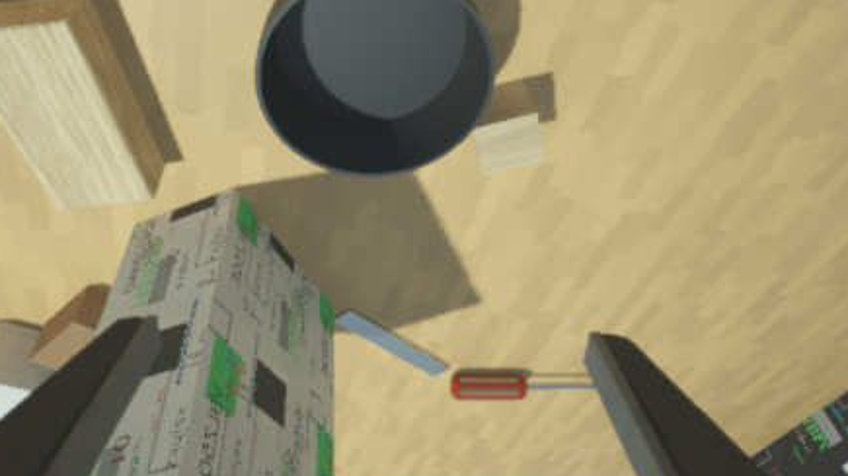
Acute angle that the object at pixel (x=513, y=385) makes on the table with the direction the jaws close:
5°
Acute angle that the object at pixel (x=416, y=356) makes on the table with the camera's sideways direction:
50°
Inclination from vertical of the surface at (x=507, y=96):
0°
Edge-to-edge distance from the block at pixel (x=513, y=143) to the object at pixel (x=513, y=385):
26.9 centimetres
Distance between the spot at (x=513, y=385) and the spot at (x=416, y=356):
10.0 centimetres
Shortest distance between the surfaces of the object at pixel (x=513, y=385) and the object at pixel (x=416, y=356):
1.1 centimetres
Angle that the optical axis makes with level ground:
42°
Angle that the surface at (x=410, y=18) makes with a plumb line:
90°
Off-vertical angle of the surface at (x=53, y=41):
90°
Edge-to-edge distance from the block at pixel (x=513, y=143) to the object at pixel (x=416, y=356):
18.5 centimetres
